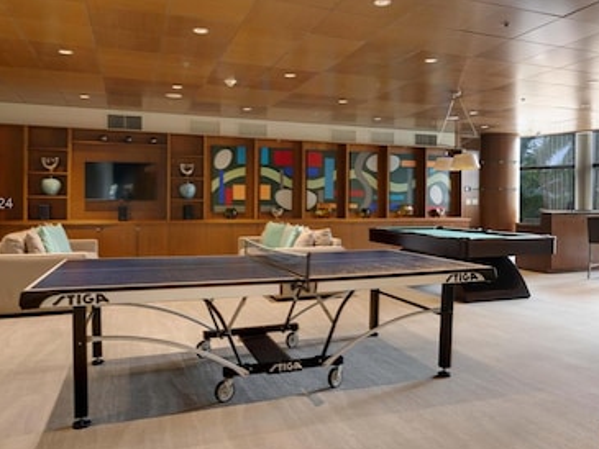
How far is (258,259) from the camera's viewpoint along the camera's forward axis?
13.7 feet

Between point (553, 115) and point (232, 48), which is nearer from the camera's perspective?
point (232, 48)

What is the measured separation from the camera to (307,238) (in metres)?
6.59

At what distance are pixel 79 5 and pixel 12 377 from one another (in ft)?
10.1

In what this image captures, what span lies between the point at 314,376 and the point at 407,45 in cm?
352

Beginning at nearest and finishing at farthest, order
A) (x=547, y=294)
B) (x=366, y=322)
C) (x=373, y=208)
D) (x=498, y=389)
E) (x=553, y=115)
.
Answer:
(x=498, y=389)
(x=366, y=322)
(x=547, y=294)
(x=553, y=115)
(x=373, y=208)

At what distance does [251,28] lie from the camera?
16.1ft

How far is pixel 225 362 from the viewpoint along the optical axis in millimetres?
3296

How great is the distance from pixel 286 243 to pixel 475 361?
3.21 metres

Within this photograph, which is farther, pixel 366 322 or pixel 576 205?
pixel 576 205

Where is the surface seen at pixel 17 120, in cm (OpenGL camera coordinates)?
(-497, 186, -917)

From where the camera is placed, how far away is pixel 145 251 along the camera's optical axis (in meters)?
9.56

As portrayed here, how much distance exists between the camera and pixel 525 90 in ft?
23.8

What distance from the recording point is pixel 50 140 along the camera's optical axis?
31.1ft

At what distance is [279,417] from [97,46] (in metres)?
4.54

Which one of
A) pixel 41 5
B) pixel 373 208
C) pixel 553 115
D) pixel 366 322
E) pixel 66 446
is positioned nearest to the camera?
pixel 66 446

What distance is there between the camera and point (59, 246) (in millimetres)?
6528

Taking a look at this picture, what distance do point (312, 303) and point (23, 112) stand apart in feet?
21.6

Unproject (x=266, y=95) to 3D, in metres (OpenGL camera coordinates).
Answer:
(-0.52, 2.09, -8.14)

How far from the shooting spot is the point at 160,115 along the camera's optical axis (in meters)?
9.99

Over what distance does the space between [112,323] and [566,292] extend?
6.12 metres

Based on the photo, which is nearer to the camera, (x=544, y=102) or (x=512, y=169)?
(x=544, y=102)

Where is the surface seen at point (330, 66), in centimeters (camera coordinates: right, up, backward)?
(40, 199, -624)
